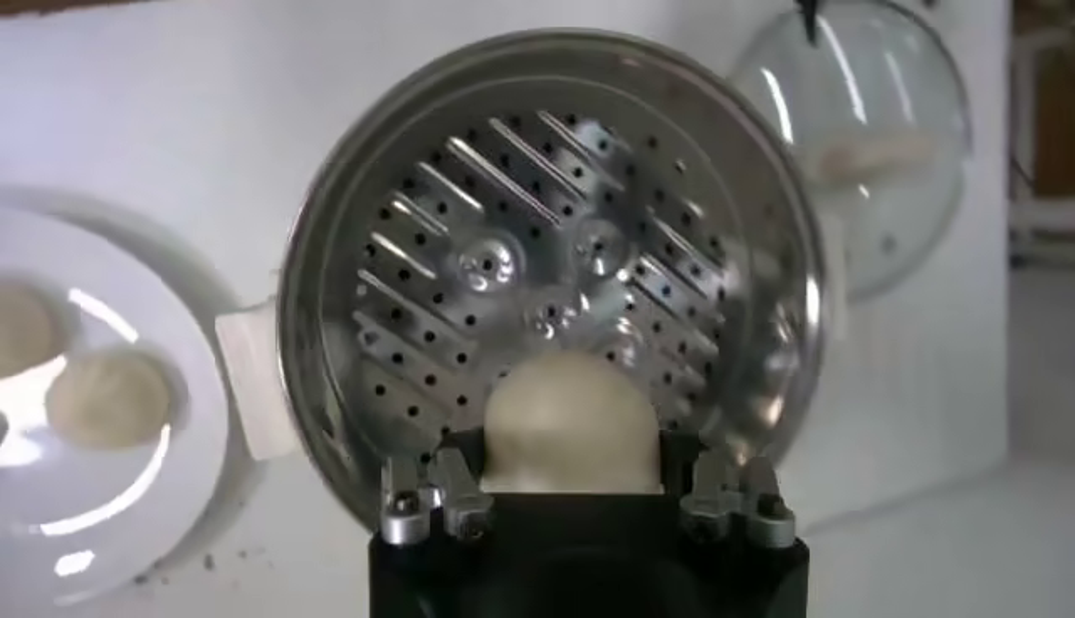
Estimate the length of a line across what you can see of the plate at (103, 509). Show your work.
Actual size ≈ 28.4 cm
Edge pixels: (114, 246), (114, 586)
Apparent size = 586 - 246 = 340 px
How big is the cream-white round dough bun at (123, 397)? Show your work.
Actual size ≈ 9.5 cm
Edge pixels: (48, 411), (170, 390)
Apparent size = √((170 - 48)² + (411 - 390)²) = 124 px
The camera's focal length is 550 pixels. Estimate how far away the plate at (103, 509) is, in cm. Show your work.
Distance from the camera = focal length · actual size / apparent size = 550 · 28.4 / 340 = 45.9 cm
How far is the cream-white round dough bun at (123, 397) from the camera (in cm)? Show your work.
Distance from the camera = focal length · actual size / apparent size = 550 · 9.5 / 124 = 42.1 cm
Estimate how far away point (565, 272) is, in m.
0.353
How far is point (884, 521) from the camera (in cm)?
60.0
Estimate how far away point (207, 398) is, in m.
0.444
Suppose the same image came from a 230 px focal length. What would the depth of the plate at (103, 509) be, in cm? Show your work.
Distance from the camera = focal length · actual size / apparent size = 230 · 28.4 / 340 = 19.2 cm
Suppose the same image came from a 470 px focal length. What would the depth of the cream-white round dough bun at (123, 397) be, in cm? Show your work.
Distance from the camera = focal length · actual size / apparent size = 470 · 9.5 / 124 = 36.0 cm
